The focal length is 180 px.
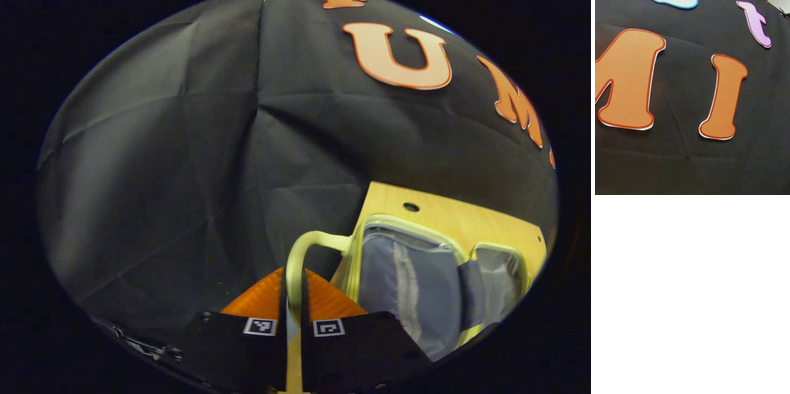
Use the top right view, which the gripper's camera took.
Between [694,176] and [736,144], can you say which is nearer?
[694,176]

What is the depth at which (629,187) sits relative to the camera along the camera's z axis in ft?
1.50

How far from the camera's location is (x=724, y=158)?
1.988 feet

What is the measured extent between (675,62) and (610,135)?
0.960 ft

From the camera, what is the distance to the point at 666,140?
1.617ft

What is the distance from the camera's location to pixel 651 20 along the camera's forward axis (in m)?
0.49

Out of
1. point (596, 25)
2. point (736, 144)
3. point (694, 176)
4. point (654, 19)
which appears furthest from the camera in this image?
point (736, 144)

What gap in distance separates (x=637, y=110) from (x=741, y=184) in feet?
1.86

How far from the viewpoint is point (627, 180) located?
45.1 centimetres

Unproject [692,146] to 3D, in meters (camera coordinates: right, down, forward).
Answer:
(0.006, 0.165, 0.537)

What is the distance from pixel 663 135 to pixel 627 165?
5.64 inches

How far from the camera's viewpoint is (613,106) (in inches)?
16.45

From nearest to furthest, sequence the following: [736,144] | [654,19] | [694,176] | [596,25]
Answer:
[596,25] → [654,19] → [694,176] → [736,144]

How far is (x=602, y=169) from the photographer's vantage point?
412 mm

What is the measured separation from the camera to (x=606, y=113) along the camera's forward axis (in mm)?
410

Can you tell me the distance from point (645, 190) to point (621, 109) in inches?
12.10

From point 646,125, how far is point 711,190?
40.1 cm

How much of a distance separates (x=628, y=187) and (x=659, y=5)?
65.0 cm

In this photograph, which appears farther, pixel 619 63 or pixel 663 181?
pixel 663 181

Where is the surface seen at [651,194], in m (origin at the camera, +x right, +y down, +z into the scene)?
(-0.106, 0.350, 0.494)

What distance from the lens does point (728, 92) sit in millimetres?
591

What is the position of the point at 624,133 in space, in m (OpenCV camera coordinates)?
(-0.178, 0.108, 0.435)
